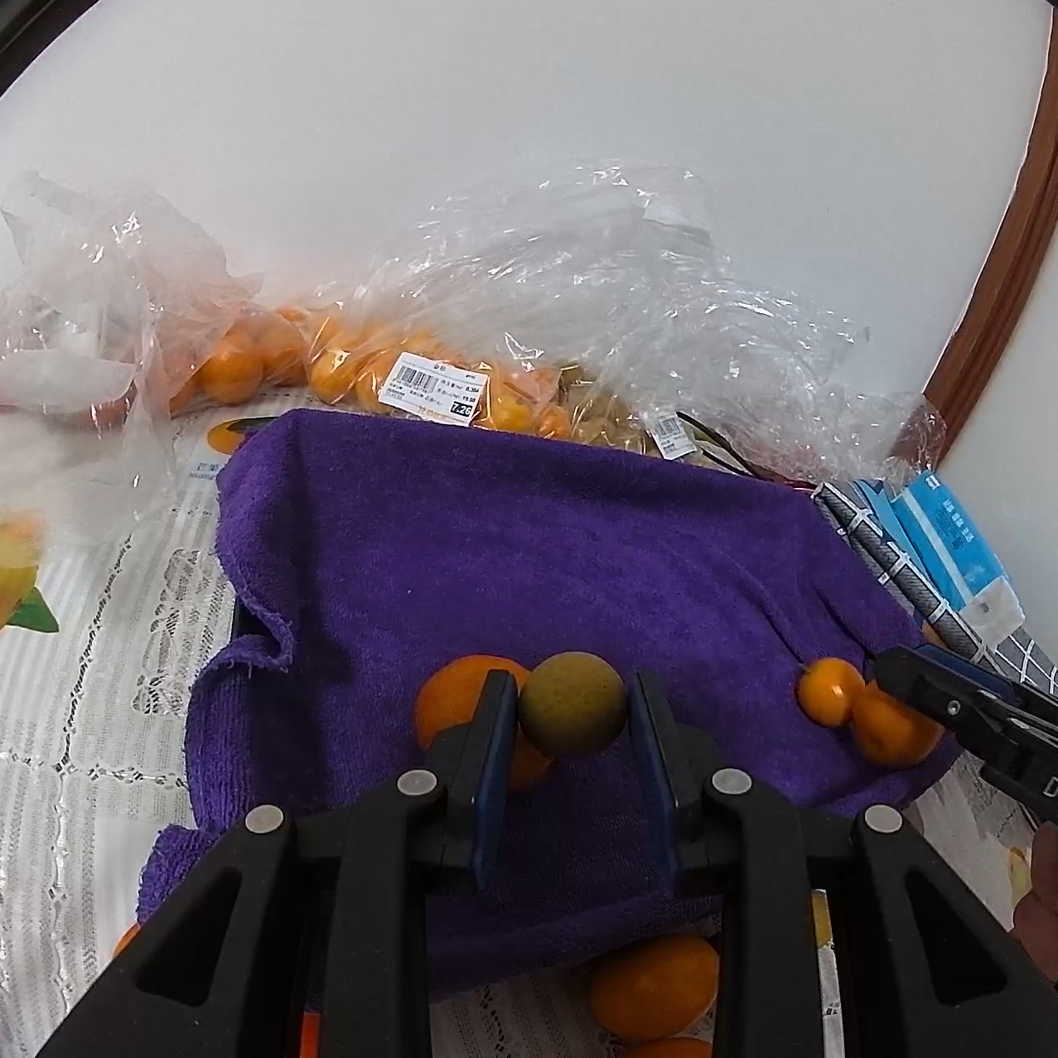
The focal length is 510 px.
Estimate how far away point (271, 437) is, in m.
0.173
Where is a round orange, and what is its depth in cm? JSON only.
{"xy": [830, 685], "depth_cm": 20.2}
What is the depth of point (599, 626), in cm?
21.0
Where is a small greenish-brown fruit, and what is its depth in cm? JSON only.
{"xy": [572, 700], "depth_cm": 11.2}
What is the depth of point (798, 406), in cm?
43.8
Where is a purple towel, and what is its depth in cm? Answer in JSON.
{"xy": [388, 547], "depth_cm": 19.9}
